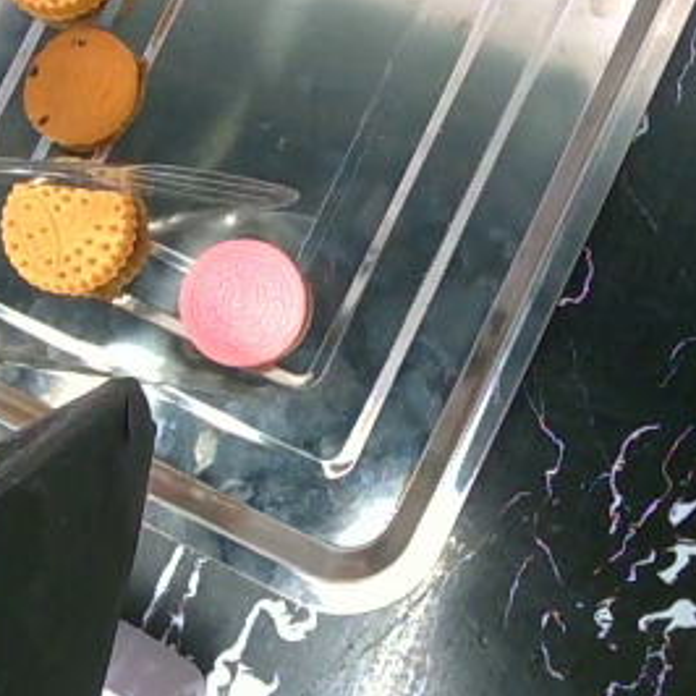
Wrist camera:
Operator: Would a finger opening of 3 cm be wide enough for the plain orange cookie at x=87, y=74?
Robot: no
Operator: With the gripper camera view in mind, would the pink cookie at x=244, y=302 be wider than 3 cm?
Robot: yes
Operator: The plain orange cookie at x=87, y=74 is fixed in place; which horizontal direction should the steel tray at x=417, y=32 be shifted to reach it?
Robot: left
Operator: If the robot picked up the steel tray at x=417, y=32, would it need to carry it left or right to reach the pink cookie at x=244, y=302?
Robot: left
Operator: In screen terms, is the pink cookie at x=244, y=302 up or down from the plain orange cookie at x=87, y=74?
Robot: down
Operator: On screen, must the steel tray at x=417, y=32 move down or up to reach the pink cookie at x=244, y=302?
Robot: down
